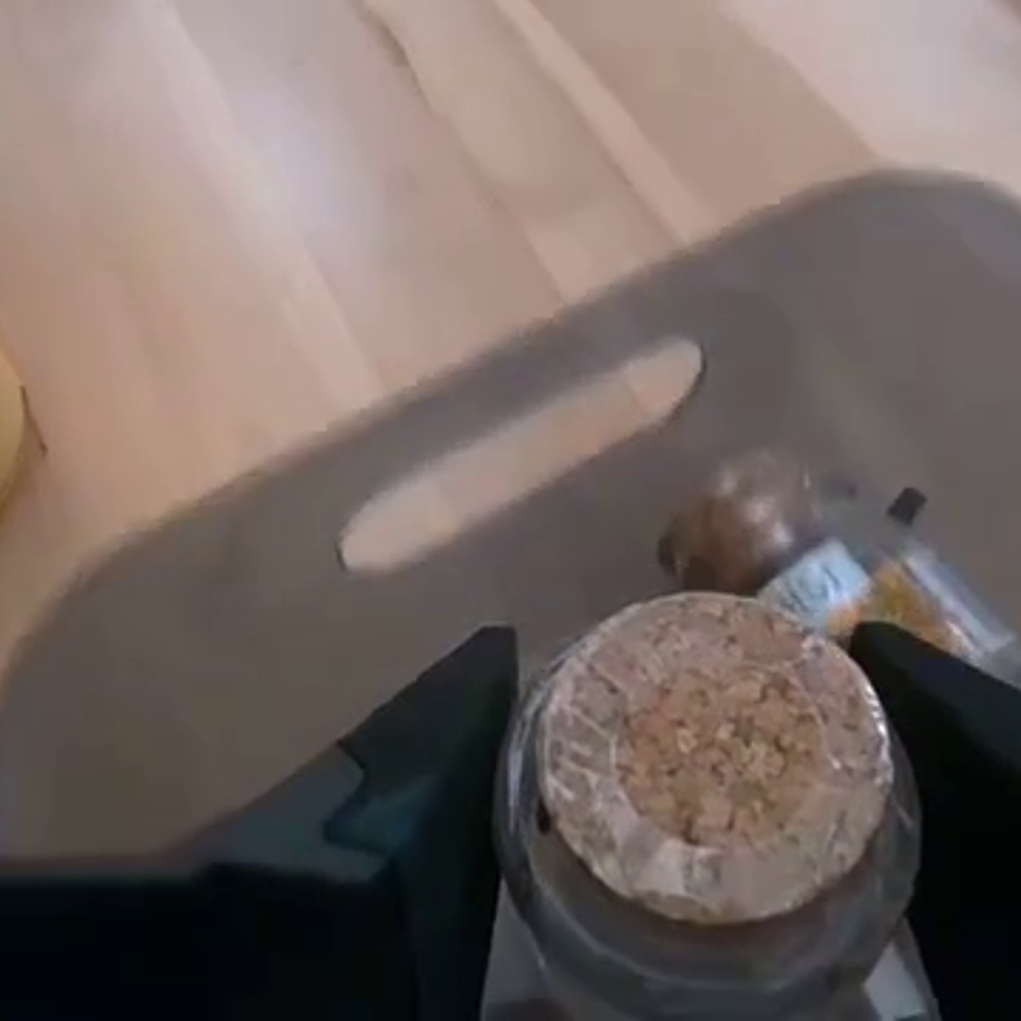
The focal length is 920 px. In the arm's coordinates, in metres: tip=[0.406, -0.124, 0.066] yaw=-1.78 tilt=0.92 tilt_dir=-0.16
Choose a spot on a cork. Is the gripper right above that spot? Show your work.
Cork: at (718, 758)
Going straight down, the gripper lands at: (677, 813)
Offset right in the picture ≈ 0.001 m
Offset up in the picture ≈ -0.019 m (as if seen from straight overhead; perspective puts the point's pixel above the landing spot)
Picture right, in the arm's axes = (cos(yaw), sin(yaw)) = (cos(-1.78), sin(-1.78)) = (-0.208, -0.978)
Picture up, in the arm's axes = (-sin(yaw), cos(yaw)) = (0.978, -0.208)
Move = offset right · picture right + offset up · picture up = 0.001 · (-0.208, -0.978) + (-0.019) · (0.978, -0.208) = (-0.019, 0.003) m
New position = tip + move = (0.406, -0.124) + (-0.019, 0.003) = (0.387, -0.121) m
Distance to move = √((-0.019)² + 0.003²) = 0.019 m
Lined up (within 0.02 m)? 0.019 < 0.02, so yes
